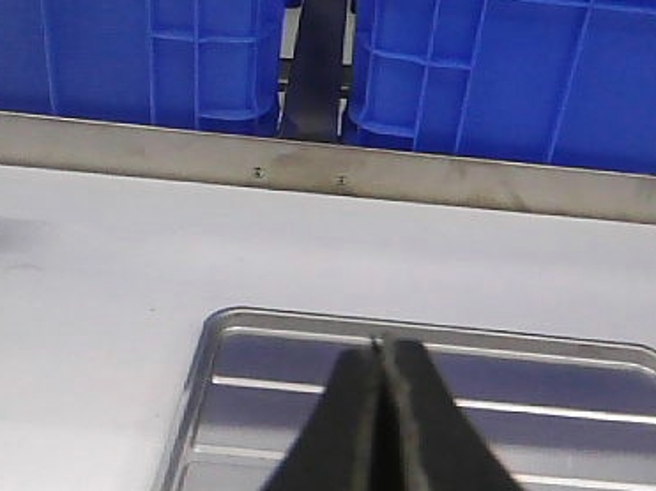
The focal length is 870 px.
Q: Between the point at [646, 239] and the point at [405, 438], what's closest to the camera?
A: The point at [405, 438], I think.
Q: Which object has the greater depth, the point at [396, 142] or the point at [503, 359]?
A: The point at [396, 142] is farther.
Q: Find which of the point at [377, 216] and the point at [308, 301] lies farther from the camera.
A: I think the point at [377, 216].
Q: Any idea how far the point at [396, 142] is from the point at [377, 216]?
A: That's roughly 5.5 cm.
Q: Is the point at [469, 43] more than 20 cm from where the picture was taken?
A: Yes
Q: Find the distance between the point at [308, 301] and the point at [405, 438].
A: The distance is about 39.2 cm.
